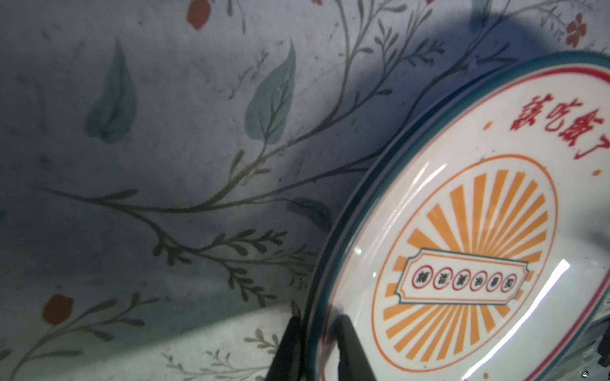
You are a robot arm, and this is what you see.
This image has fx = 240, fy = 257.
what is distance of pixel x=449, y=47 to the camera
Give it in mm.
96
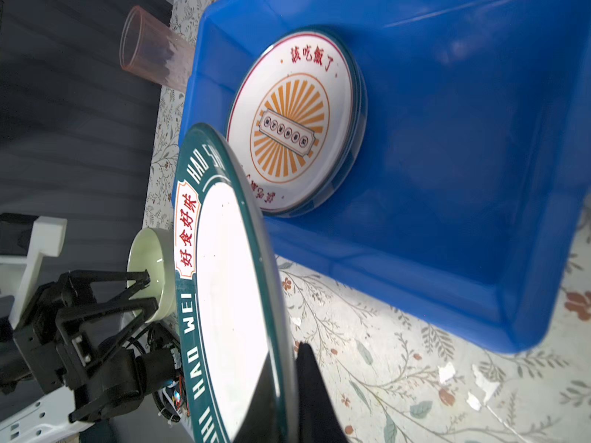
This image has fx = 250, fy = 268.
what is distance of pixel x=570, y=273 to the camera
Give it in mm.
173
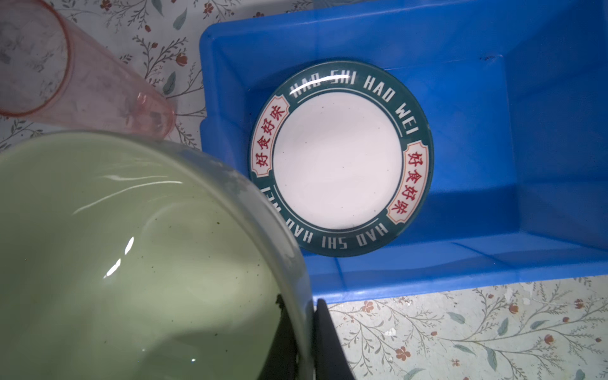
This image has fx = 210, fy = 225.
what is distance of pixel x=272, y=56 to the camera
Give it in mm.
220
